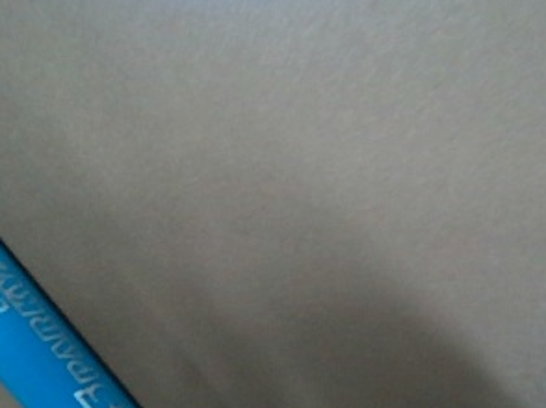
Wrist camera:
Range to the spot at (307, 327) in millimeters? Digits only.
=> 132
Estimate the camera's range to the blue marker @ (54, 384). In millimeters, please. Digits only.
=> 127
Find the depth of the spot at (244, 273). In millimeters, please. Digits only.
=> 132
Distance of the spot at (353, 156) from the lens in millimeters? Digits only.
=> 128
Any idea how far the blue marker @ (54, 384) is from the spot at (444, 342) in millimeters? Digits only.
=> 71
